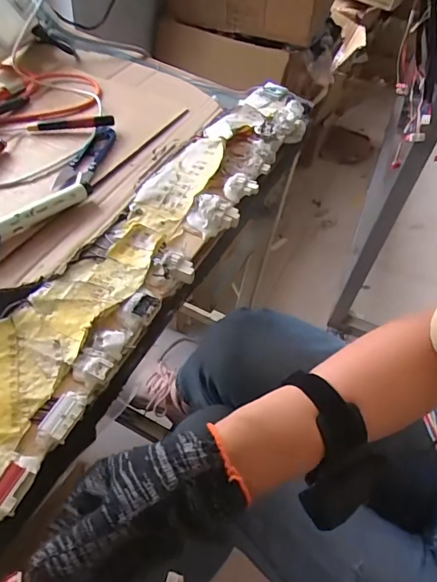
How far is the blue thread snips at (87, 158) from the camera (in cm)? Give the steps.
Opposite edges: (111, 127), (56, 190)
Actual size ≈ 9.0 cm
Size in pixels = sqrt((111 - 56)^2 + (190 - 127)^2) = 84 px
Focal length ≈ 440 px
Distance = focal length * actual size / size in pixels = 440 * 9.0 / 84 = 47.1 cm
